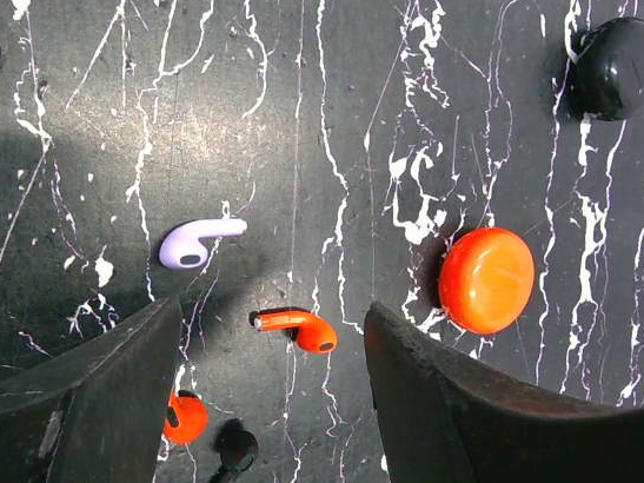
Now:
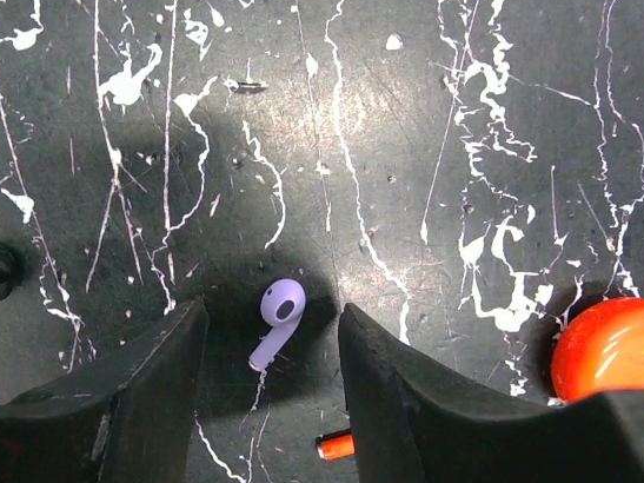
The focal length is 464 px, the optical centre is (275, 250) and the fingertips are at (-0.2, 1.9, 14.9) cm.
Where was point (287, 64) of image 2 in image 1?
out of view
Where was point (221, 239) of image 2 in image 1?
[207, 98]
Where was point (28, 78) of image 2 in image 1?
out of view
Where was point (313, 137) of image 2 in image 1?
[299, 30]
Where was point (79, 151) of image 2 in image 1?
out of view
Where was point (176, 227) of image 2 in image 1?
[168, 74]
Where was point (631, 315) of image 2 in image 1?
[493, 240]
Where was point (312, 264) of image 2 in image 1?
[278, 143]
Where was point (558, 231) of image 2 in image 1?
[455, 169]
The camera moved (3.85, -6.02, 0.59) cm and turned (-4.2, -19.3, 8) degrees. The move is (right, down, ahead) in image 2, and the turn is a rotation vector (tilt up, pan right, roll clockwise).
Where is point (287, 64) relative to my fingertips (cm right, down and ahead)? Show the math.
In image 1: out of view, so can't triangulate
Depth ≈ 14.0 cm
Right of the camera = (x - centre x) * depth / focal length = (287 - 275) * 14.0 / 464 = 0.4 cm
Down from the camera = (y - centre y) * depth / focal length = (64 - 250) * 14.0 / 464 = -5.6 cm
From the fingertips = (right, down, depth) - fingertips = (0.4, -5.6, 14.0) - (-0.2, 1.9, 14.9) = (0.6, -7.5, -0.9) cm
Would the fingertips close on that exact spot? no
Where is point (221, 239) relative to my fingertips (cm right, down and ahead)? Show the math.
In image 1: (207, 98)
Lens distortion: small
Without the rotation = (207, 98) rotated by (4.2, 19.3, -8) degrees = (341, 59)
Parallax in y = 59 - 239 = -180 px
Pixels from centre = 59 - 250 = -191 px
Depth = (focal length * move down - pixels from centre * move ahead) / parallax = (464 * (-6.02) - (-191) * 0.59) / (-180) = (-2793.28 - (-112.69)) / (-180) = -2680.59 / (-180) = 14.9 cm
Right of the camera = (x - centre x) * depth / focal length = (221 - 275) * 14.9 / 464 = -1.7 cm
Down from the camera = (y - centre y) * depth / focal length = (239 - 250) * 14.9 / 464 = -0.4 cm
From the fingertips = (right, down, depth) - fingertips = (-1.7, -0.4, 14.9) - (-0.2, 1.9, 14.9) = (-1.5, -2.3, 0.0) cm
Would the fingertips close on that exact spot? no
